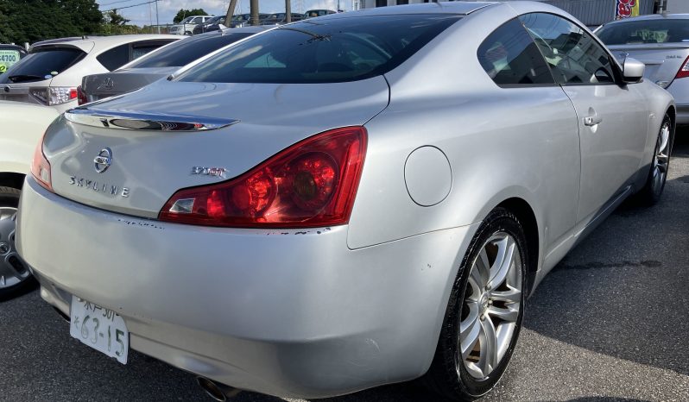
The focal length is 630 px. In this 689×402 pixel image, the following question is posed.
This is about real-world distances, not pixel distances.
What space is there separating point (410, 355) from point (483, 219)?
0.51m

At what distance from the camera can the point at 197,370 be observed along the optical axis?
1.81m

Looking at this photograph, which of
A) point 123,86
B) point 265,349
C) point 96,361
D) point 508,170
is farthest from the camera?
point 123,86

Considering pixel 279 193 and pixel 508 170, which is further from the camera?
pixel 508 170

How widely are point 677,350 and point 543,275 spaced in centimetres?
62

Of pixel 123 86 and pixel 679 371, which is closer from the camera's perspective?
pixel 679 371

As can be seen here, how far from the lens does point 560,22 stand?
3.24 metres

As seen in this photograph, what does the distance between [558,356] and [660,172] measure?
267 cm

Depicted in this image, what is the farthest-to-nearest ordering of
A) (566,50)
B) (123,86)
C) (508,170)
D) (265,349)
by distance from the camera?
(123,86) > (566,50) > (508,170) > (265,349)

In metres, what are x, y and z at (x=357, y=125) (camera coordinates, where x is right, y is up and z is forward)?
(0.04, 0.22, 1.82)

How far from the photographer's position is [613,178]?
3.38 m

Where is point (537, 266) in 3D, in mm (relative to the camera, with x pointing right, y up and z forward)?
(793, -268, 2590)

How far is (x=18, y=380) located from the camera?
99.5 inches

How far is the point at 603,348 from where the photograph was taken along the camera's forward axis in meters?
2.67

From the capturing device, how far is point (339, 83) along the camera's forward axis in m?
2.17

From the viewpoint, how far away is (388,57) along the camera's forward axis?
7.73 ft

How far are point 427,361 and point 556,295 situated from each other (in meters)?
1.52

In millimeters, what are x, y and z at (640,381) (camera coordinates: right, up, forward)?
(1133, -693, 2416)

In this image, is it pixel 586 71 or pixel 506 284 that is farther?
pixel 586 71

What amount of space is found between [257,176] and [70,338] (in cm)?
168

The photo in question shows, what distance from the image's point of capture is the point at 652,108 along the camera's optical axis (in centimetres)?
399

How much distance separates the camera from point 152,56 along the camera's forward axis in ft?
18.2

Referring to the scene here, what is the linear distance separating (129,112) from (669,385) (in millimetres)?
2192
